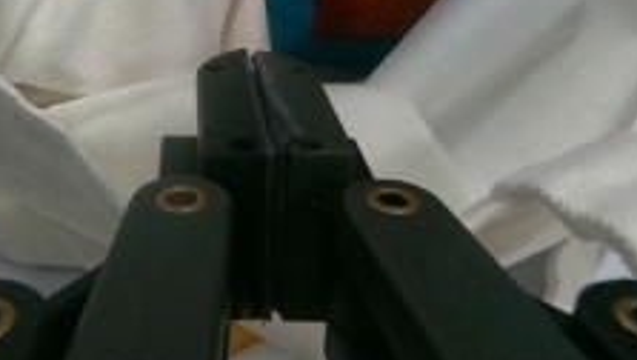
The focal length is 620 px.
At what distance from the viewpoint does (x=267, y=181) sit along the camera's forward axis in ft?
0.28

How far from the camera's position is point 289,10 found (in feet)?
0.56

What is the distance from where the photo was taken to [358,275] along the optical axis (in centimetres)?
7.5

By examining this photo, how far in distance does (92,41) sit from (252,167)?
0.172 feet

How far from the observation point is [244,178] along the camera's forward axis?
0.08m

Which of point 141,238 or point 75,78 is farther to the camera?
point 75,78

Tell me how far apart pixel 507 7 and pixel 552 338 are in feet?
0.34

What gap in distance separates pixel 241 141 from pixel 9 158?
45 mm

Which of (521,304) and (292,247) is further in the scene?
(292,247)

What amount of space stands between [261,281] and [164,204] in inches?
0.79

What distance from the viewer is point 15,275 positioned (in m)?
0.16

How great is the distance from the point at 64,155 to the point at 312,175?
1.66 inches

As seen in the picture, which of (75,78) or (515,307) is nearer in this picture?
(515,307)

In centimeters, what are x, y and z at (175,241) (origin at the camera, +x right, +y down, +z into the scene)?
(-1.6, 0.7, 6.9)

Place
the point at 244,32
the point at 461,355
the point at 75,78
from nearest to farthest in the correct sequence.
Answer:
the point at 461,355, the point at 75,78, the point at 244,32

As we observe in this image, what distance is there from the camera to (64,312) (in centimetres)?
6.6

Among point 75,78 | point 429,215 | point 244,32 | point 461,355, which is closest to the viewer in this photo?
point 461,355

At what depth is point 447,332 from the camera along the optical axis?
2.38 inches

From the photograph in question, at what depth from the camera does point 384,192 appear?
8.2cm

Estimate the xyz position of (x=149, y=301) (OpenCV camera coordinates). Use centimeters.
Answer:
(-1.6, 1.2, 6.0)

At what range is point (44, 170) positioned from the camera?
0.333 ft

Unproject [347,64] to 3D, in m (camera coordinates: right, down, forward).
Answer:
(0.009, -0.039, 0.211)
